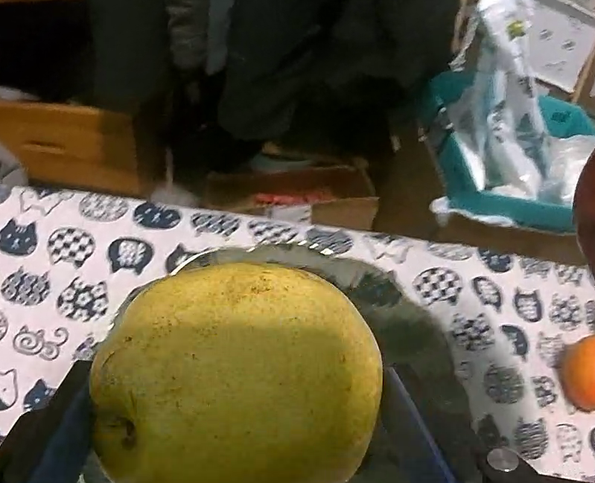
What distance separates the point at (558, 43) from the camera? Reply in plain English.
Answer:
67.0 cm.
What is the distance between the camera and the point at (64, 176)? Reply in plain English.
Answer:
Roughly 80.0 cm.
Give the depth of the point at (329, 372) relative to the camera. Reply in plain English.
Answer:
It's about 9.1 cm away.
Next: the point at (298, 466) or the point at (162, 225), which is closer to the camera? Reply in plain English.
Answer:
The point at (298, 466), I think.
